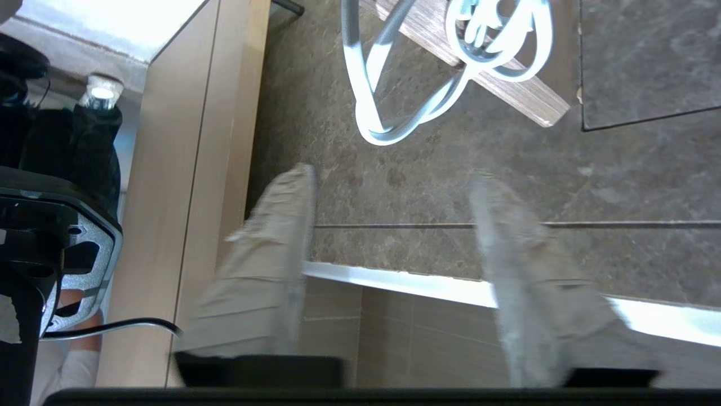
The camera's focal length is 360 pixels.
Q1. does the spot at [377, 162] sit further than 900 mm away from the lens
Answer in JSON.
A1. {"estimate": false}

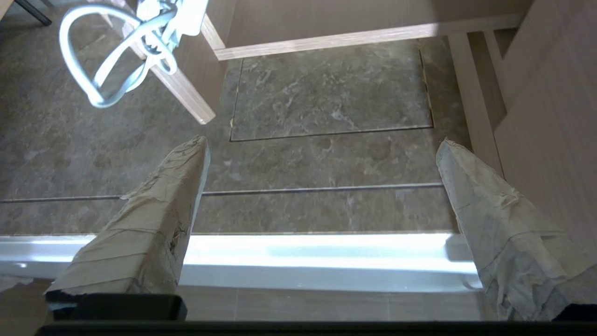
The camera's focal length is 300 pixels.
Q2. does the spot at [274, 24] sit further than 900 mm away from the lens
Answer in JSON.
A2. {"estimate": false}

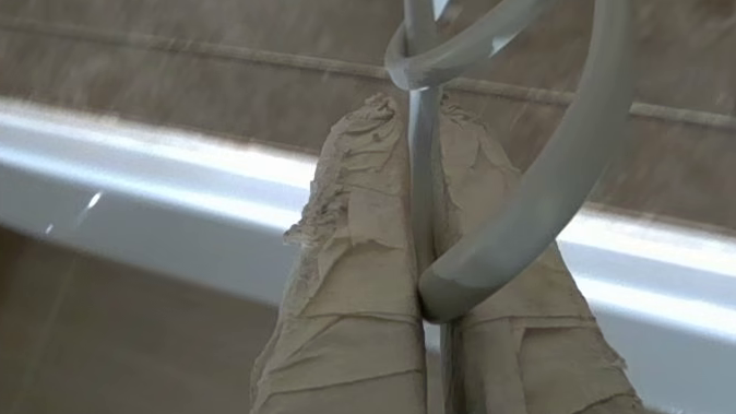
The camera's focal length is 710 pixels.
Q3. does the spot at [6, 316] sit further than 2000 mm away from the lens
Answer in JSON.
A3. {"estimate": false}

